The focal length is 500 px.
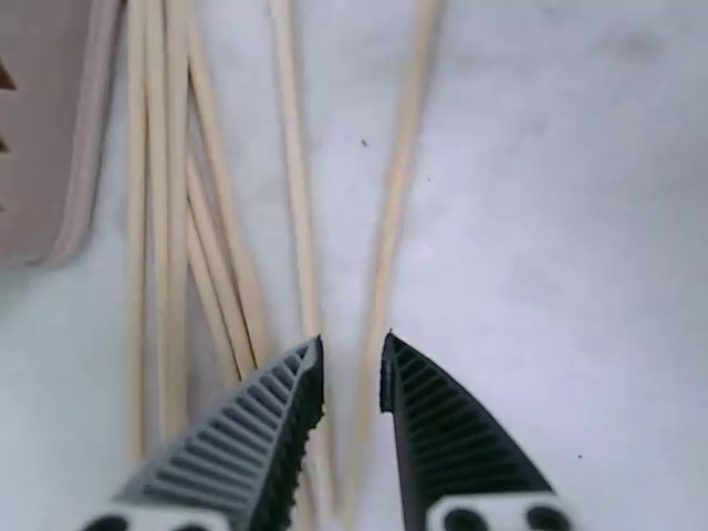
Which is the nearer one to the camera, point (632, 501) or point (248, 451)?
point (248, 451)

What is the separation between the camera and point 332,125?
0.464 ft

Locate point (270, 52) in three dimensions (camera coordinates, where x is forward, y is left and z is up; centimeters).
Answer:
(14.0, 2.3, 6.0)

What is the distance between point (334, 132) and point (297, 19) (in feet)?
0.10

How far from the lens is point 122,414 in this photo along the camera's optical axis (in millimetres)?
172

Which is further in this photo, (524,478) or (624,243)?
(624,243)

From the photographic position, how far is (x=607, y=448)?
148 millimetres

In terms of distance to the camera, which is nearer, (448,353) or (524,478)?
(524,478)

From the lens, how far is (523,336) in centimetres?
14.5

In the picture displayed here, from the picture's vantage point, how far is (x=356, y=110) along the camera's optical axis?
140 millimetres

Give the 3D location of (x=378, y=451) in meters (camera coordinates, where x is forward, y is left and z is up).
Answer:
(0.161, -0.008, -0.059)

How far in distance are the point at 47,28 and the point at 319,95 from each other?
0.231 feet

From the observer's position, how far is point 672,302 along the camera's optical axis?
0.451 feet

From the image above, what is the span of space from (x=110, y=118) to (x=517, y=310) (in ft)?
0.44

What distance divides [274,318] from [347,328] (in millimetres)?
23

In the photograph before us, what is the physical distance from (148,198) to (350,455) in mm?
103

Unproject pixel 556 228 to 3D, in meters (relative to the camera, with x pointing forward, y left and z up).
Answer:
(0.138, -0.056, 0.011)

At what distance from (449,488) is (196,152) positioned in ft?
0.38

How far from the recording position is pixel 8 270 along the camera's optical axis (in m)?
0.17

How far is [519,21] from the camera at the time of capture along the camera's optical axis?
12.9cm

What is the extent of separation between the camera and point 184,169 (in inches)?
5.87
